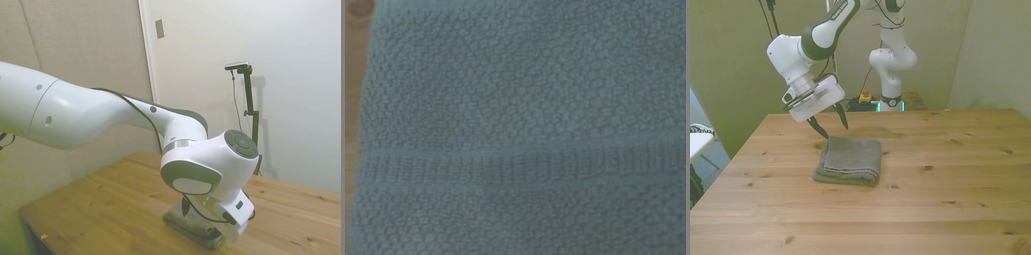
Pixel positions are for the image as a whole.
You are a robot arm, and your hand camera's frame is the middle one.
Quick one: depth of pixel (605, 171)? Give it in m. The depth is 0.21 m.
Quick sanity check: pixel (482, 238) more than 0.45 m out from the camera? No
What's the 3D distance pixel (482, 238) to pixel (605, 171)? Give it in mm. Approximately 66 mm.
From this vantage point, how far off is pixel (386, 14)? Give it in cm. Close to 27 cm.
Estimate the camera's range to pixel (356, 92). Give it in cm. Its depth is about 32 cm.
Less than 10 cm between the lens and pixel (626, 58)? No
